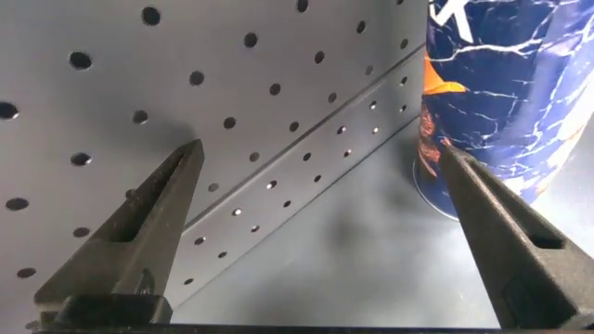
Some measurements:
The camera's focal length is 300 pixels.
Between the point at x=120, y=303 and the point at x=535, y=229, the one lying at greater depth is the point at x=535, y=229.
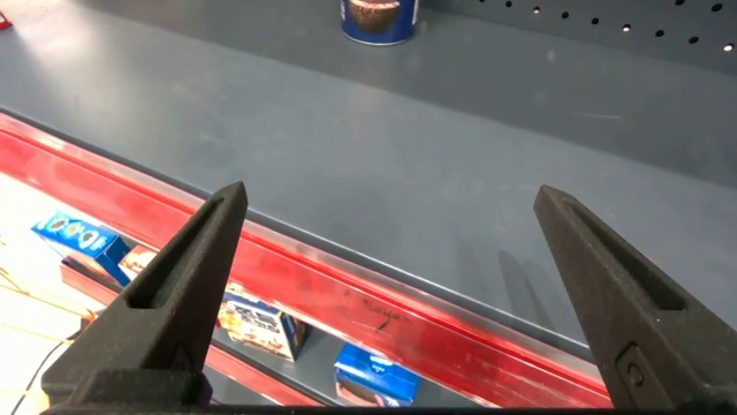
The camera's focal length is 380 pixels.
Between the point at x=593, y=395 and the point at x=39, y=166, the one lying at greater depth is the point at x=39, y=166.
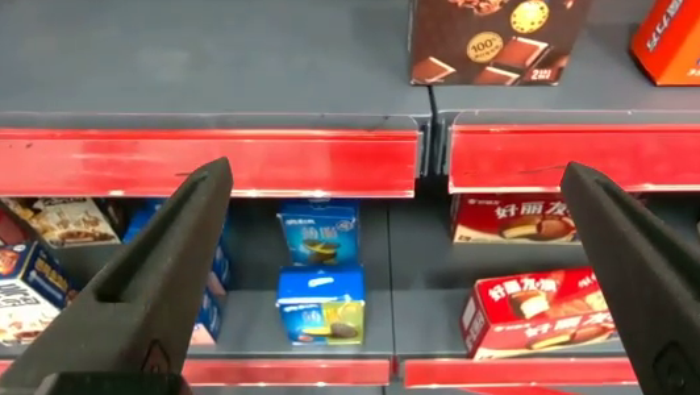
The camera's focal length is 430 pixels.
Between the point at x=378, y=373 and the point at x=242, y=207, the one lying at greater depth is the point at x=242, y=207.
